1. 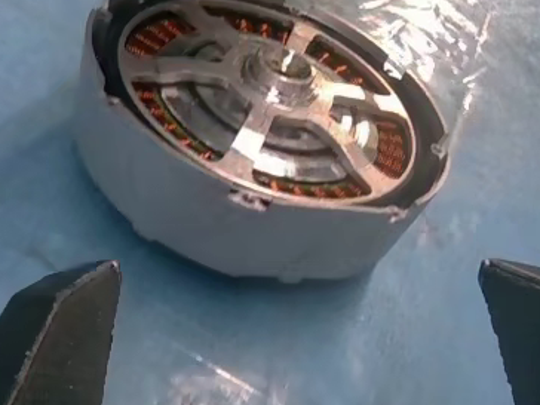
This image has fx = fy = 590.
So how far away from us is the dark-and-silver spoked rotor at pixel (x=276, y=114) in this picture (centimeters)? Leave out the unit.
13.9
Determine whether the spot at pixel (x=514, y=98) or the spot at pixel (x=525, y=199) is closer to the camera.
spot at pixel (x=525, y=199)
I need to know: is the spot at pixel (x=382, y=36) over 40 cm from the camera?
no
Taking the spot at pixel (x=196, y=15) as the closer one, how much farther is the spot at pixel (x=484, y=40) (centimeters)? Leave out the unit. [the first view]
15.2
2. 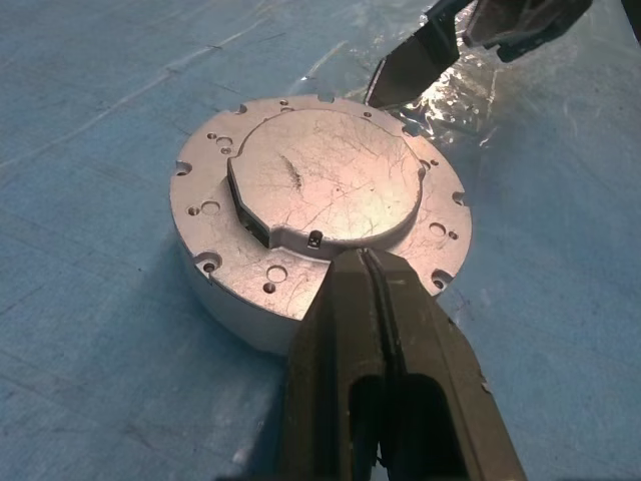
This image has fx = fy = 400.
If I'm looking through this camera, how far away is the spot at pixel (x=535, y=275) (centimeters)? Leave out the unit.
16.3
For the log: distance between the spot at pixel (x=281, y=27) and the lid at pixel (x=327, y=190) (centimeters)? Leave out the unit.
20.3
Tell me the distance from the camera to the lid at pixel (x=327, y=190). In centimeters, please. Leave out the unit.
11.2
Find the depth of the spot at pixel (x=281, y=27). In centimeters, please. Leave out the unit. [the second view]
26.5
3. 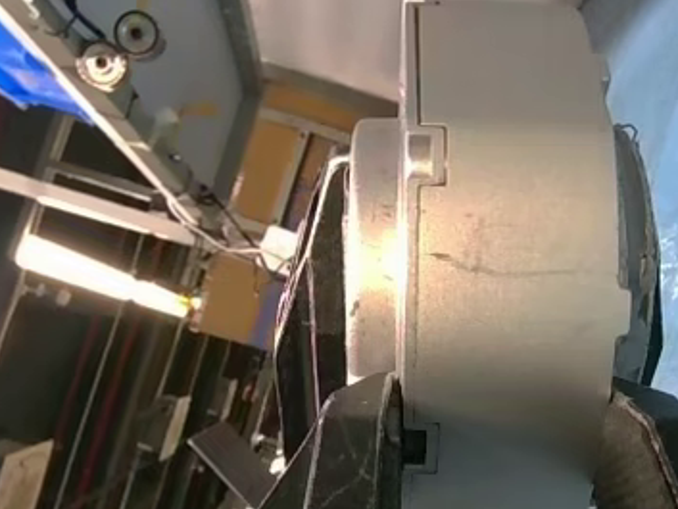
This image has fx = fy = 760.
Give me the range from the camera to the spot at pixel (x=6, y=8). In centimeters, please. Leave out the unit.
48.9
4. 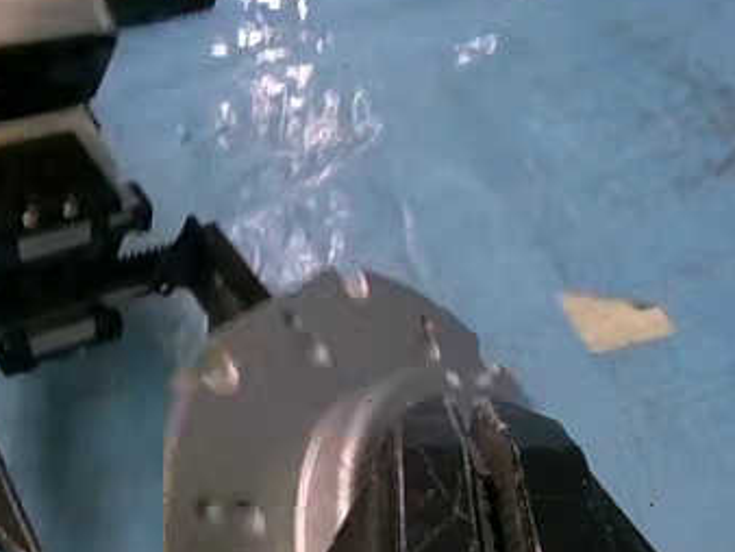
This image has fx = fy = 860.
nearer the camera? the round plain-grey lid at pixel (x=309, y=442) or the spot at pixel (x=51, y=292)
round plain-grey lid at pixel (x=309, y=442)
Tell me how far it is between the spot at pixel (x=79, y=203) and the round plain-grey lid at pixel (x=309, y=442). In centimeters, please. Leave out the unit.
13.4
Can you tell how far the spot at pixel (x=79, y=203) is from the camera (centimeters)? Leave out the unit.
21.3
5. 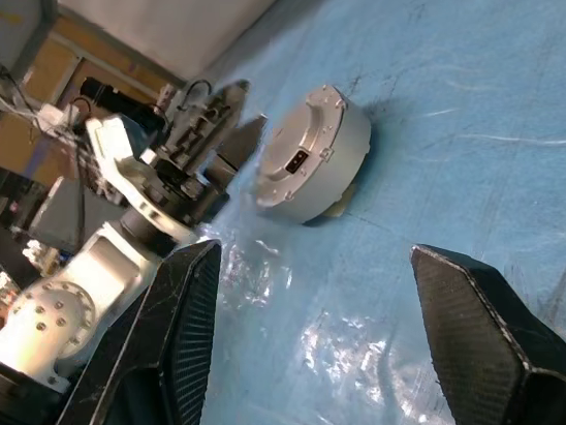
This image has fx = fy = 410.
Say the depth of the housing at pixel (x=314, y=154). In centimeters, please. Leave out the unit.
25.6
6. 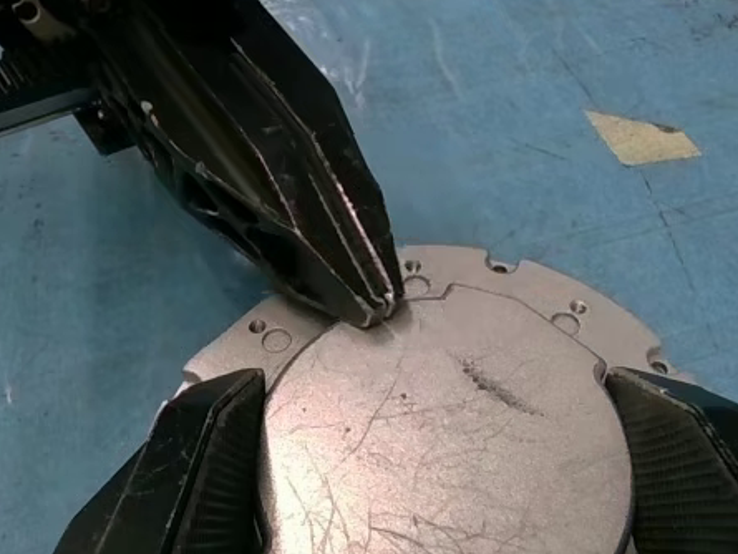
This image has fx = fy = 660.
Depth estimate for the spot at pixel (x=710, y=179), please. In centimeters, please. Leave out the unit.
18.7
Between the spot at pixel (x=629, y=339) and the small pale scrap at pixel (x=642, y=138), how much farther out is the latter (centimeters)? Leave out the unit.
9.2
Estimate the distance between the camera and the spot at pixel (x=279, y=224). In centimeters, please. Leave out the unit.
10.6
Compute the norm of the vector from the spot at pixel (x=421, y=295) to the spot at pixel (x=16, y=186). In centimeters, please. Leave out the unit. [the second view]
15.9
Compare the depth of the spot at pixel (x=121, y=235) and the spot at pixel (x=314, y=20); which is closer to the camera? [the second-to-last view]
spot at pixel (x=121, y=235)
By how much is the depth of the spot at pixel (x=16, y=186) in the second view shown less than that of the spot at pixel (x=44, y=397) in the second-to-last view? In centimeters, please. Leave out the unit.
8.9
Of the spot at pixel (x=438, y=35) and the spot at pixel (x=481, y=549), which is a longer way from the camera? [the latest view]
spot at pixel (x=438, y=35)
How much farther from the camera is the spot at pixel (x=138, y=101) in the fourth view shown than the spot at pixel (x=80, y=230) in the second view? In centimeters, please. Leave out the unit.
26.8
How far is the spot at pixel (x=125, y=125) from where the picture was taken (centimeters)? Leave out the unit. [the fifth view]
29.1
